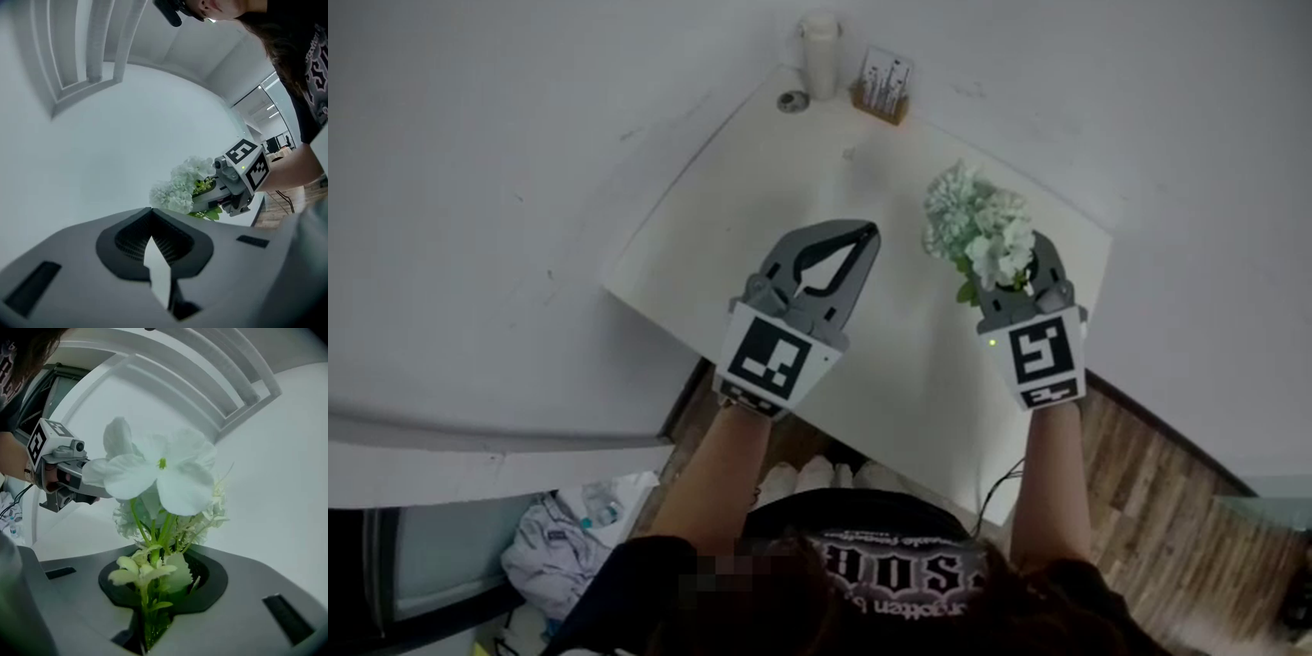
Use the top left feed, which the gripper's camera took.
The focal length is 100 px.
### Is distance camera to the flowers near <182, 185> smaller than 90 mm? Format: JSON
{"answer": false}

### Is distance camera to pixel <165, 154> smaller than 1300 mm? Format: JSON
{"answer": true}

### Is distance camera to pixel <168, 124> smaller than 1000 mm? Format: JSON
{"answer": true}

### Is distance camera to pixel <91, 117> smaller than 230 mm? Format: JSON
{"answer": false}

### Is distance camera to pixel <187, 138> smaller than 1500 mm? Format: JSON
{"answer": true}

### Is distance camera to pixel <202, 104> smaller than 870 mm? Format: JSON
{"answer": false}

